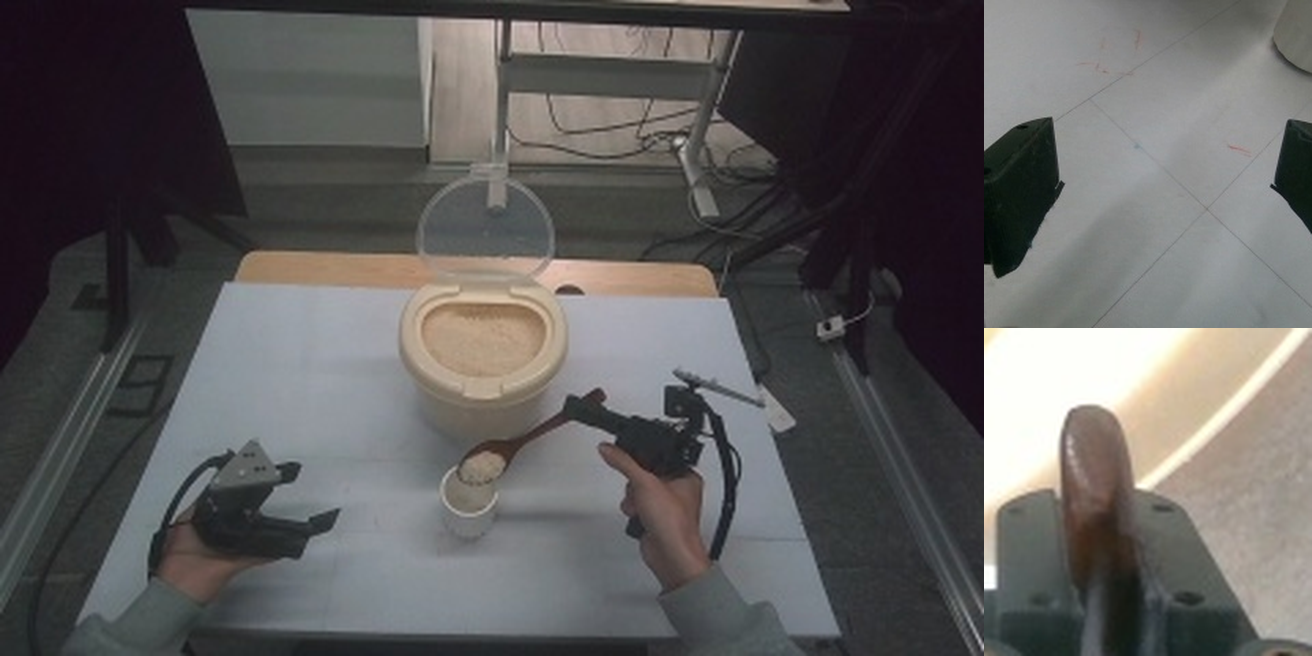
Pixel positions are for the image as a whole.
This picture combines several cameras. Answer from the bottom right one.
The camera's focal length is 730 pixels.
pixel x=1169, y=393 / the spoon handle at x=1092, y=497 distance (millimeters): 63
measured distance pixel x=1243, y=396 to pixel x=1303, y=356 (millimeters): 19
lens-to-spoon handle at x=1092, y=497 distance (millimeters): 88
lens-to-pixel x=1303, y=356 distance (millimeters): 156
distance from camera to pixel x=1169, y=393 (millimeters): 146
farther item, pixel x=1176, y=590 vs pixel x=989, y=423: pixel x=989, y=423
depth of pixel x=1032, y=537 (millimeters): 94
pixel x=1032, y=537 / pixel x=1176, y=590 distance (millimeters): 23
